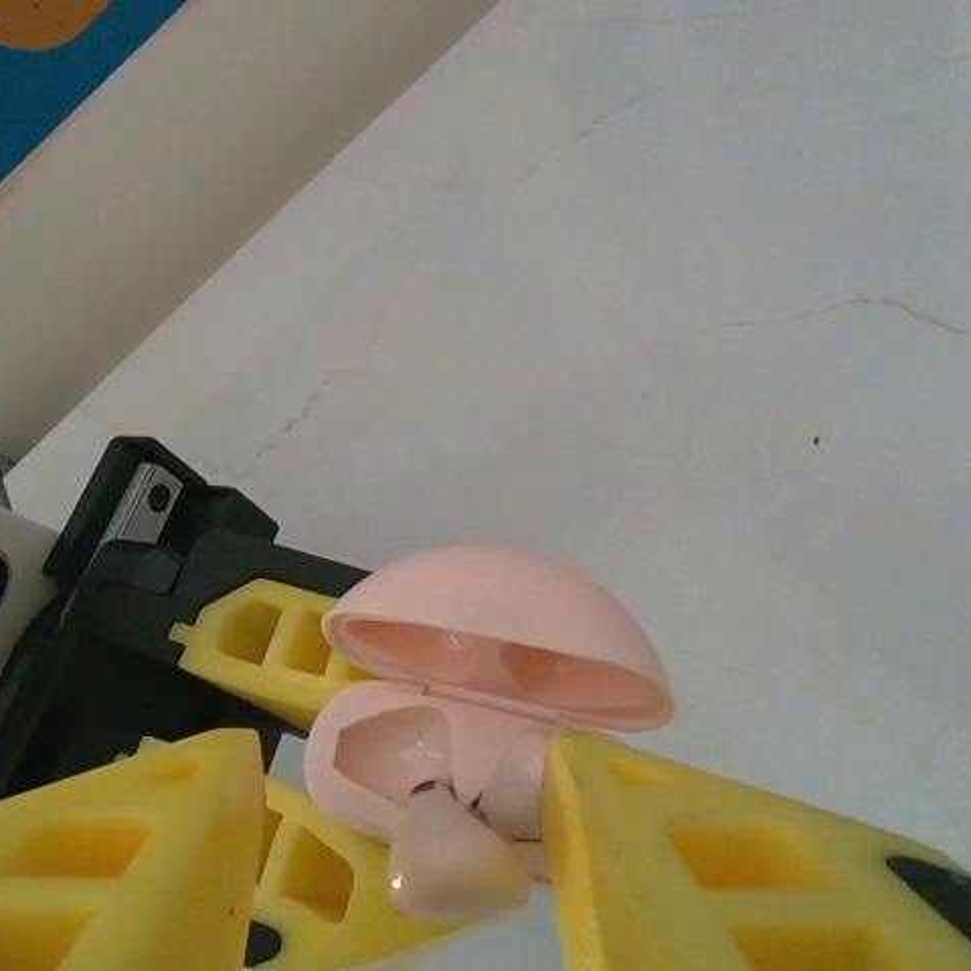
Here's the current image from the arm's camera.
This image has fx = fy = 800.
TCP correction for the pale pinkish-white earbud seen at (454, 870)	right: 0.5 centimetres / down: 0.5 centimetres
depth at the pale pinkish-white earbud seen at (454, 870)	8.7 centimetres
